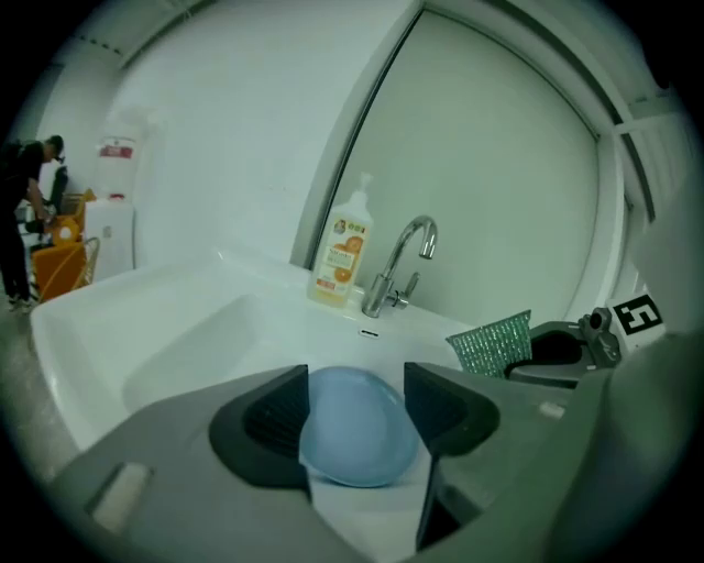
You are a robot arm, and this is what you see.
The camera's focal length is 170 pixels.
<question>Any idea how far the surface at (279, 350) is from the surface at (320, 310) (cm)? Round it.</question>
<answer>14 cm</answer>
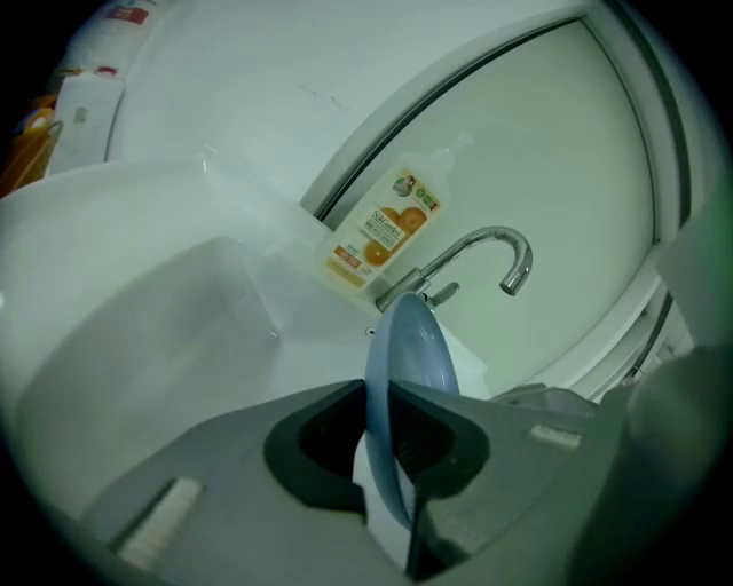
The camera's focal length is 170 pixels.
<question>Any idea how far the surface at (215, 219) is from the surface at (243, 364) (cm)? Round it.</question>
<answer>22 cm</answer>
